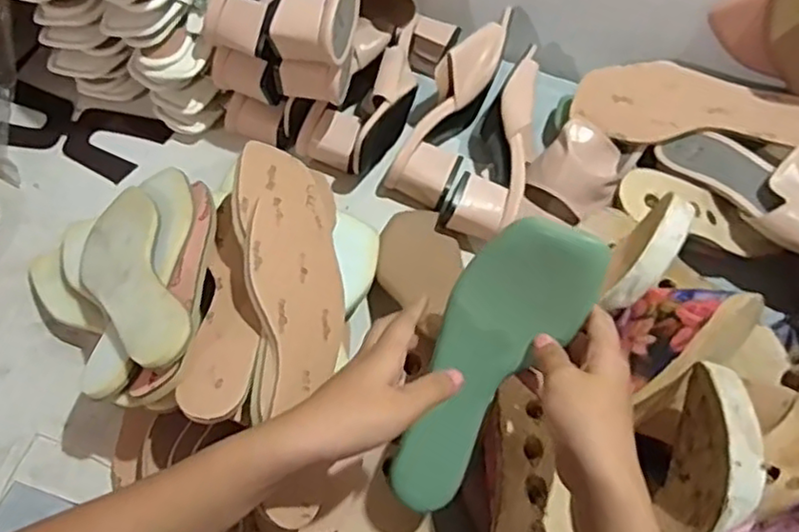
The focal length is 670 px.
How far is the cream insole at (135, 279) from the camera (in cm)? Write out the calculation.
Edge pixels: (111, 202), (163, 369)
Actual size ~ 14.2 cm
Apparent size = sqrt((163 - 111)**2 + (369 - 202)**2) = 175 px
Depth = focal length * actual size / apparent size = 670 * 14.2 / 175 = 54.4 cm
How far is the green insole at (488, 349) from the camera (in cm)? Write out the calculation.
Edge pixels: (591, 235), (394, 496)
Actual size ~ 23.0 cm
Apparent size = sqrt((591 - 394)**2 + (496 - 235)**2) = 327 px
Depth = focal length * actual size / apparent size = 670 * 23.0 / 327 = 47.1 cm
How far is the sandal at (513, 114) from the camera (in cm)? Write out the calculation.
Edge pixels: (537, 46), (443, 229)
Actual size ~ 21.4 cm
Apparent size = sqrt((537 - 443)**2 + (229 - 46)**2) = 206 px
Depth = focal length * actual size / apparent size = 670 * 21.4 / 206 = 69.6 cm
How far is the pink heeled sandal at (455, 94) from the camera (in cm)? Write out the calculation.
Edge pixels: (510, 8), (422, 206)
Actual size ~ 23.0 cm
Apparent size = sqrt((510 - 422)**2 + (206 - 8)**2) = 217 px
Depth = focal length * actual size / apparent size = 670 * 23.0 / 217 = 71.0 cm
